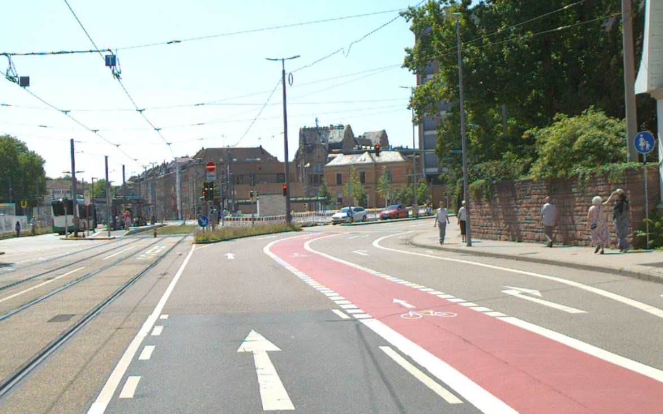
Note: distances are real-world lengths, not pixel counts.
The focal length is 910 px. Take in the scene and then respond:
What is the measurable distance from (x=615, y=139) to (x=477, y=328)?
69.6 ft

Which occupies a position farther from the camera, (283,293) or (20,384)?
(283,293)

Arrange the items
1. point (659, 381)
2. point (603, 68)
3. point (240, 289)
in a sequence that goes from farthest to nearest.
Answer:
point (603, 68) > point (240, 289) > point (659, 381)

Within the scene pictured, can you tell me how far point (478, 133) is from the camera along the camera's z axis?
58464mm

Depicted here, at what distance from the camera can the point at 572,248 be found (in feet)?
95.7

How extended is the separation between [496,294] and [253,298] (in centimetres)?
430

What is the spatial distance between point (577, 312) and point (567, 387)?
17.9 feet

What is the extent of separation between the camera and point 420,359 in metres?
9.18

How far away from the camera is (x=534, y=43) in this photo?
130ft

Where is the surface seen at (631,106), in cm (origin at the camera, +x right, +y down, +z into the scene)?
(1148, -370, 3552)

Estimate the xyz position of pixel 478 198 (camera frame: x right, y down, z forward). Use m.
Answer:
(6.65, -0.34, 41.82)

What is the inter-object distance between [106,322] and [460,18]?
33.4 m

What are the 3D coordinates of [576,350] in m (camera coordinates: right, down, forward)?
(2.58, 1.44, 9.74)

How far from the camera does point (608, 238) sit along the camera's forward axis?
1018 inches

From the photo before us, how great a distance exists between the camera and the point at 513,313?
43.2 ft

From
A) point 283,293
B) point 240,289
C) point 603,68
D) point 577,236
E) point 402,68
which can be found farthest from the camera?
point 402,68

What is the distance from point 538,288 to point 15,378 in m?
10.6

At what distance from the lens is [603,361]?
9.05m

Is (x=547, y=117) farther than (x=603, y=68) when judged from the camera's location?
Yes

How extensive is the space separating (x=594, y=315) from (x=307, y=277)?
972 cm

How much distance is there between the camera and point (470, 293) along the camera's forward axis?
16.3 m

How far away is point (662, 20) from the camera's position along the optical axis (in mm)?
26246
